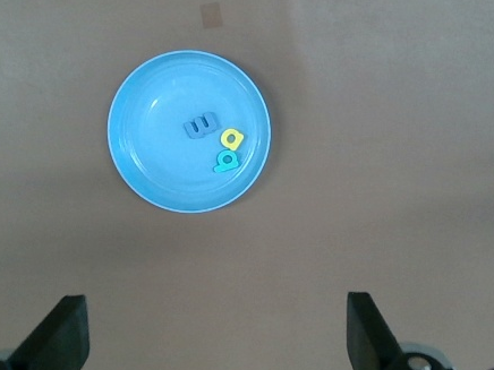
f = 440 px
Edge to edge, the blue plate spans 7.8 inches.
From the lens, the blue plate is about 21.9 inches away.
